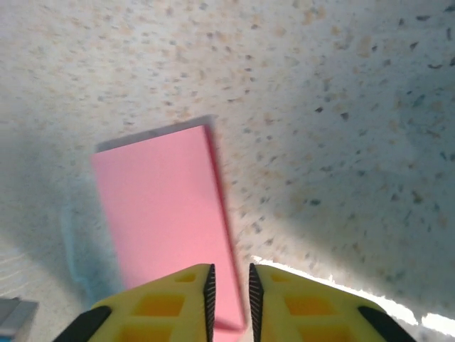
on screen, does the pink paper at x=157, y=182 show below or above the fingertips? Above.
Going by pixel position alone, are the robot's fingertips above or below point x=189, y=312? Above.
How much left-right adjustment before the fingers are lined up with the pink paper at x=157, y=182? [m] Left: 0.040 m.
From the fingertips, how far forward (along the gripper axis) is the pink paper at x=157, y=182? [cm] ~6.3 cm.
